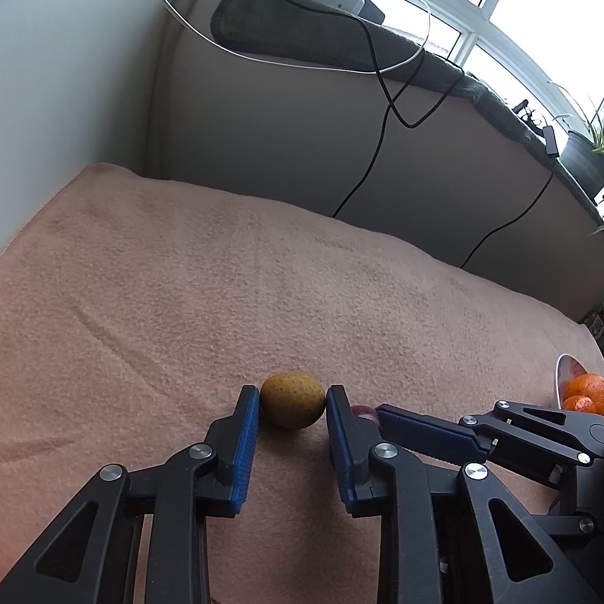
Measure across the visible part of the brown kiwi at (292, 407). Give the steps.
Actual size ≈ 2.5 cm
Edge pixels: (292, 372), (292, 430)
Size in pixels = 430 − 372 = 58 px
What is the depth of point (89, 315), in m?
0.122
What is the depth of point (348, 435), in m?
0.086
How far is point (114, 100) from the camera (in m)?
0.179
